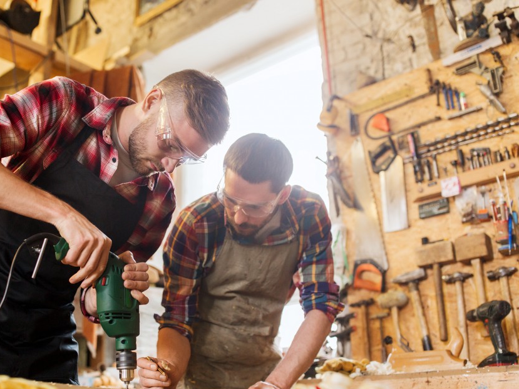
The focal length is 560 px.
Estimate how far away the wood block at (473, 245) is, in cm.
300.4
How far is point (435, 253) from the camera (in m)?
3.16
